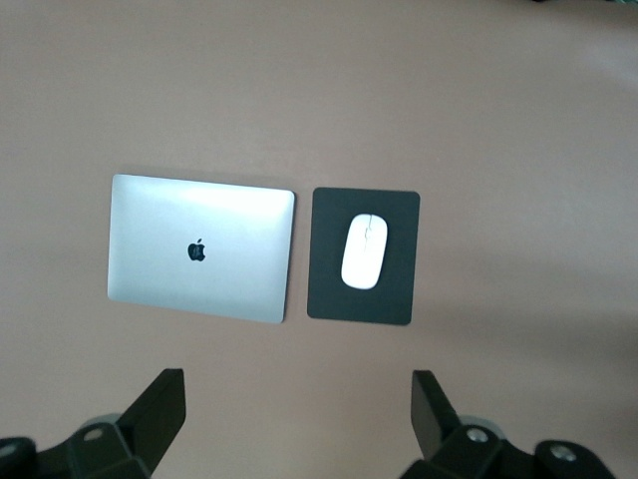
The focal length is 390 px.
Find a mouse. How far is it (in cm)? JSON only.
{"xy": [364, 251], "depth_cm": 58.4}
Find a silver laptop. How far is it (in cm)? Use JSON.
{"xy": [195, 246], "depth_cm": 62.4}
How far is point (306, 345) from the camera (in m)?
0.625
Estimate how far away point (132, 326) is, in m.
0.654
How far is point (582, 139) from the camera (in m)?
0.556
